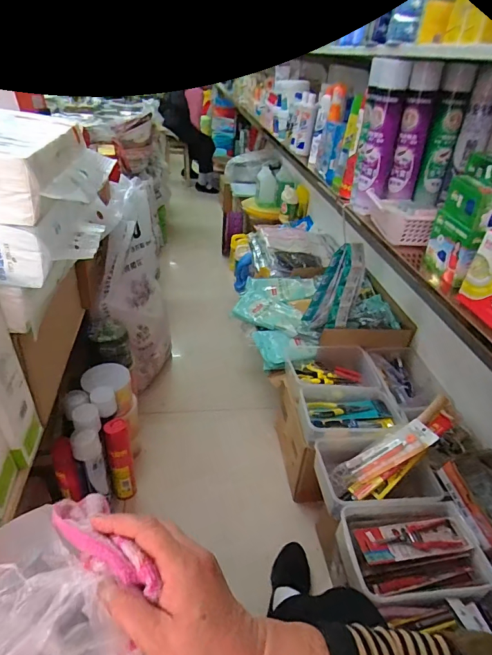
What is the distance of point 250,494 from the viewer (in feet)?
3.978

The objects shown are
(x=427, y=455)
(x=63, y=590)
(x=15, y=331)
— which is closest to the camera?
(x=63, y=590)

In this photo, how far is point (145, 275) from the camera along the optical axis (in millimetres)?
1454

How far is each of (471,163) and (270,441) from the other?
37.66 inches

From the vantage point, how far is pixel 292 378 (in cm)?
117.6

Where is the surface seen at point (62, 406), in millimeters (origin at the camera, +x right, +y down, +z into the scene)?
(-464, 201, 1021)

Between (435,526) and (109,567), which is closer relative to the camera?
(109,567)

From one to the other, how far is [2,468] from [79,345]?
0.539 meters

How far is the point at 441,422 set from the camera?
1.020 meters

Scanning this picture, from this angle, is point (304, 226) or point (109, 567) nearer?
point (109, 567)

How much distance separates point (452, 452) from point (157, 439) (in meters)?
0.859

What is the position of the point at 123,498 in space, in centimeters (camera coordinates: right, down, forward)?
(-34.3, 48.0, 112.8)

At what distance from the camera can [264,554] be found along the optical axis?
113.1 cm

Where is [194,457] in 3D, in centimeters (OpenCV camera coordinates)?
(-16.3, 41.2, 128.0)

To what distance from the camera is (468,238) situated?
69.1 centimetres

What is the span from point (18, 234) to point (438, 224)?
724mm

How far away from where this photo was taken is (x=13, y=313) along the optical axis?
607 millimetres

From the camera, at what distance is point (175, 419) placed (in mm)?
1333

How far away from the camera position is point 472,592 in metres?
0.757

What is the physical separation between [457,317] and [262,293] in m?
0.941

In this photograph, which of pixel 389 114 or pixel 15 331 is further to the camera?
pixel 389 114

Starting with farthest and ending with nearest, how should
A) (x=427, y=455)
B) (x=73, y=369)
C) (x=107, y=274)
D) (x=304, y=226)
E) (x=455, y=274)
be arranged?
(x=304, y=226) > (x=107, y=274) > (x=73, y=369) > (x=427, y=455) > (x=455, y=274)

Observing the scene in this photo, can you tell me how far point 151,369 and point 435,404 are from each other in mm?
918
